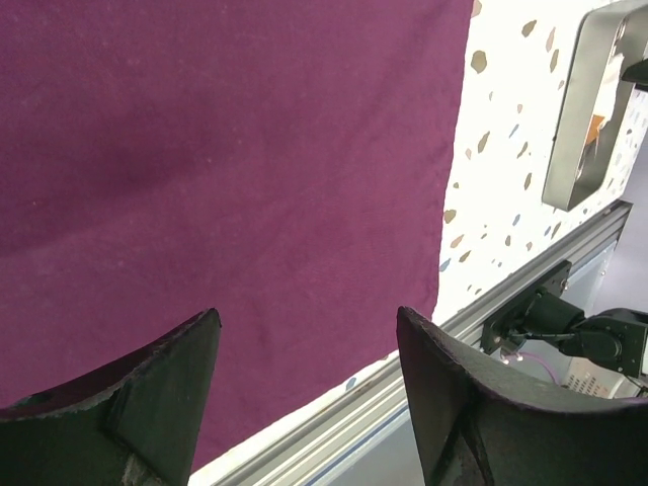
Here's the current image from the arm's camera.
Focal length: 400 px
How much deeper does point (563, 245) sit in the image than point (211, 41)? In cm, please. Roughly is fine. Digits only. 40
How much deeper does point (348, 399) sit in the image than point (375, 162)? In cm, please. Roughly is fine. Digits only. 12
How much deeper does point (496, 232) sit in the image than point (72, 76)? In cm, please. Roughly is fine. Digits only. 27
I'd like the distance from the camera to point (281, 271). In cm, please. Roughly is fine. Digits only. 26
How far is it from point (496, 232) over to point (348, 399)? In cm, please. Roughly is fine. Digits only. 24
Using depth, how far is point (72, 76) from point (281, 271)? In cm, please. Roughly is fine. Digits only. 15
